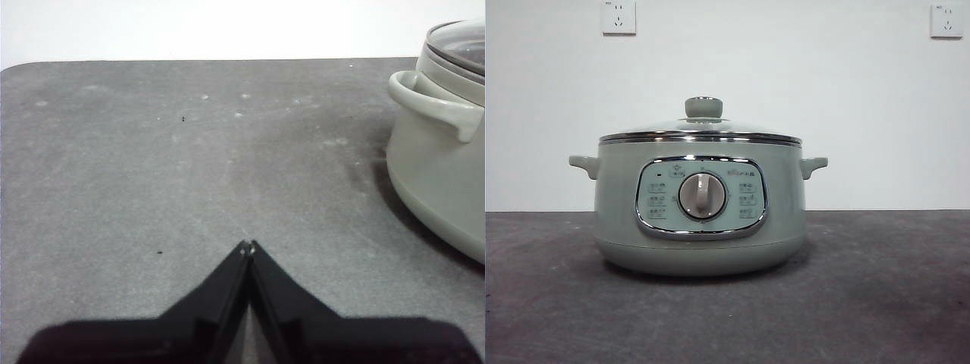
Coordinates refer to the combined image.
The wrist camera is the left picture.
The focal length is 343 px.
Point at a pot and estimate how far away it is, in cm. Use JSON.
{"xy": [443, 144], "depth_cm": 24.0}
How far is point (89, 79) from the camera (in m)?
0.597
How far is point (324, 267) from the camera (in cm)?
26.3
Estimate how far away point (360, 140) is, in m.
0.432
